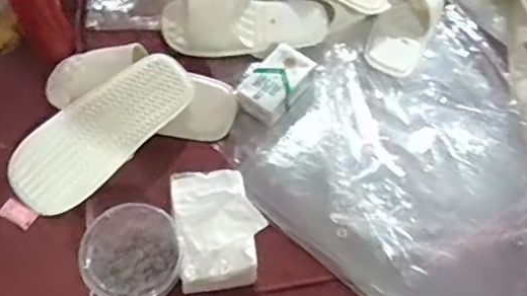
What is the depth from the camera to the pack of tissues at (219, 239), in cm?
69.7
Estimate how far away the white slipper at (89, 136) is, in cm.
77.6
